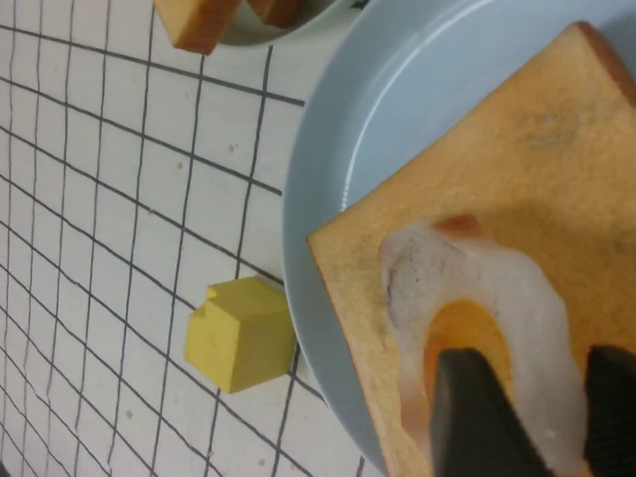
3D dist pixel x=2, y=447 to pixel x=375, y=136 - 52.5 centimeters
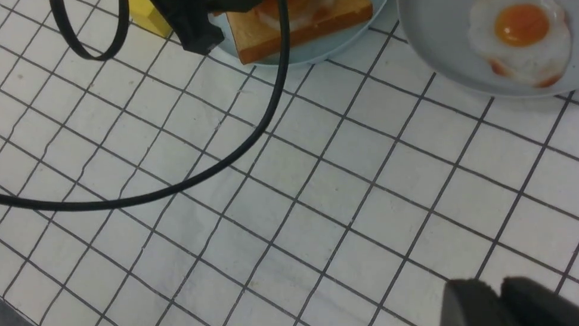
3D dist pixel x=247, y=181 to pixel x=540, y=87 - 23.5 centimeters
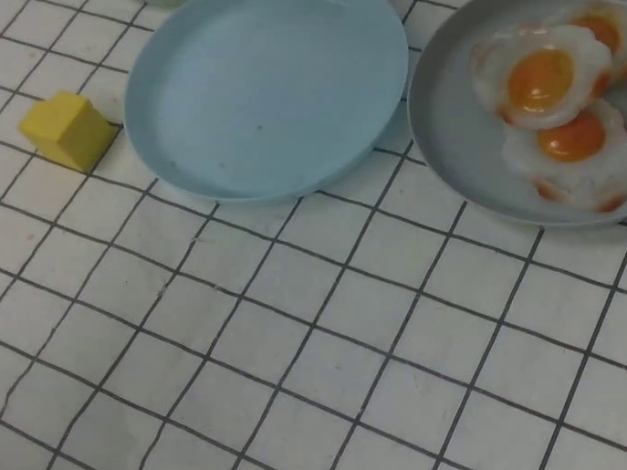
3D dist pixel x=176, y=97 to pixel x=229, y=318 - 17.4 centimeters
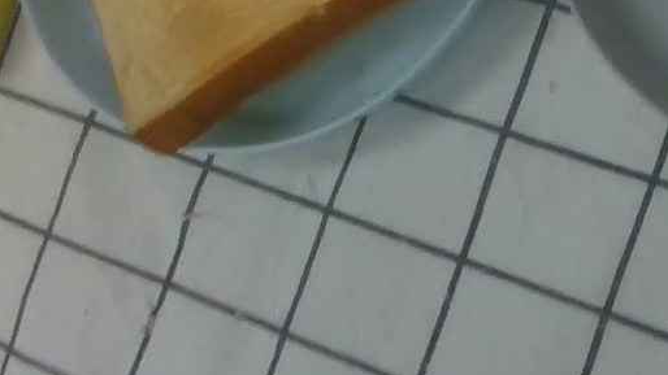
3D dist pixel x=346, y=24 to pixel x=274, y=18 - 2.1 centimeters
